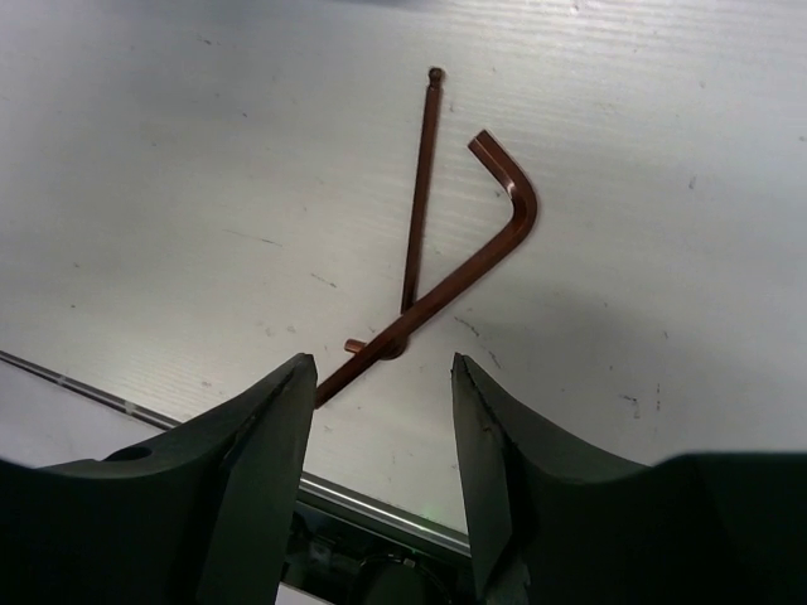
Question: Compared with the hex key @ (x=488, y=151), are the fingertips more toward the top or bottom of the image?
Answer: bottom

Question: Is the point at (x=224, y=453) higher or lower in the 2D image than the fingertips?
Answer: lower

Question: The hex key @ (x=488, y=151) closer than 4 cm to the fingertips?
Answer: no

